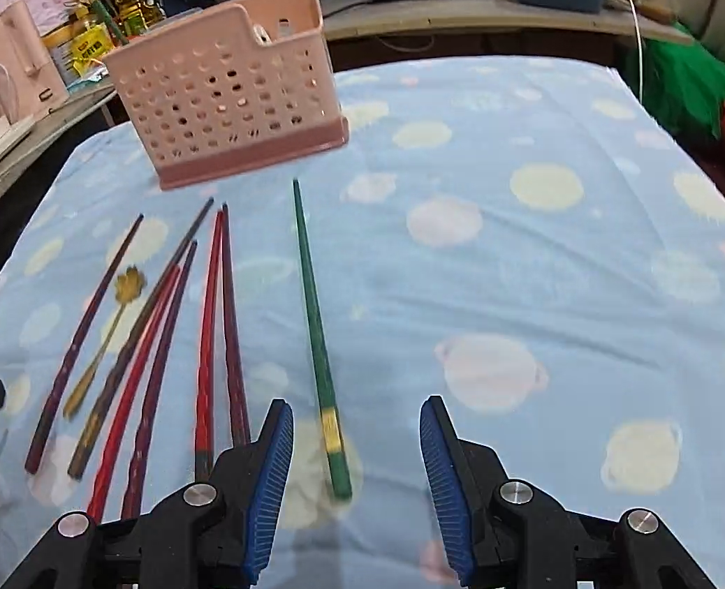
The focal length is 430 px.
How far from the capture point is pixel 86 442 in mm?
192

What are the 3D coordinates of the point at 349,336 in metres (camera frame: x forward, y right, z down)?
(0.217, -0.006, 0.021)

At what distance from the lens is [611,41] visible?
63.6 centimetres

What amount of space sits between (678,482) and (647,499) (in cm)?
1.7

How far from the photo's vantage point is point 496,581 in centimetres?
6.3

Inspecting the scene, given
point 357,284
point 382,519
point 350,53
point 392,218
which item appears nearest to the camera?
point 382,519

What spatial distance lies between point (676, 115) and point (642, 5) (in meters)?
0.242

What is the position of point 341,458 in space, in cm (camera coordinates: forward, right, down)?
(17.0, -0.8, 6.8)

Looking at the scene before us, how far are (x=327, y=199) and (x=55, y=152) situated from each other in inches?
22.82

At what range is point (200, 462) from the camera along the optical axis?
177 mm

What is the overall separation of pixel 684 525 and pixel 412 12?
0.763 meters

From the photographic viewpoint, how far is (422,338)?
208 millimetres

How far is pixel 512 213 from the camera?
0.852 ft

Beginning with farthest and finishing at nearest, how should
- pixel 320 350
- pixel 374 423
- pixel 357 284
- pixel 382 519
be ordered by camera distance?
pixel 357 284, pixel 320 350, pixel 374 423, pixel 382 519

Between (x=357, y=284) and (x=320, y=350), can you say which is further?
(x=357, y=284)

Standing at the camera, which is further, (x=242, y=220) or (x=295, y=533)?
(x=242, y=220)

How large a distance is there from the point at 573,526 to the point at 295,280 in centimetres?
21.1

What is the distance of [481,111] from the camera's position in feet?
1.202

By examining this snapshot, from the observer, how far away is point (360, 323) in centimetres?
22.2

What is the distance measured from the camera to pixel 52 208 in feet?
1.416

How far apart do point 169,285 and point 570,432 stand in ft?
0.824

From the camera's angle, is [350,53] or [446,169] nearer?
[446,169]

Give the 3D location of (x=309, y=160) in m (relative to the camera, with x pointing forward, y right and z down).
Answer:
(0.350, -0.044, -0.113)
